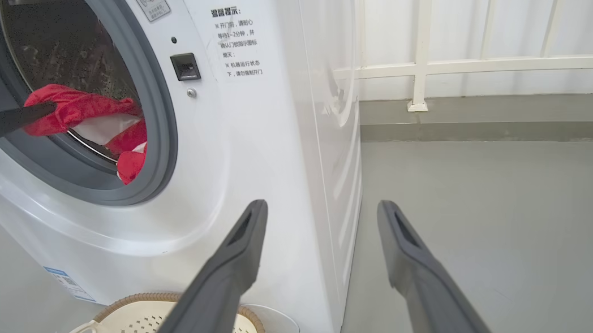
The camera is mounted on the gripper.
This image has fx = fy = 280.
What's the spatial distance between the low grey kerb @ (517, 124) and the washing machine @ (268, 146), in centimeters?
About 100.5 centimeters

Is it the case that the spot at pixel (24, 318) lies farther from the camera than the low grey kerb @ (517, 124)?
No

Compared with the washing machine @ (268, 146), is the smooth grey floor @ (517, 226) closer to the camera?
No

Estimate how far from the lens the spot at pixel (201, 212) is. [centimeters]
About 34.4 centimeters

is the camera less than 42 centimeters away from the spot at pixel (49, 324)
No

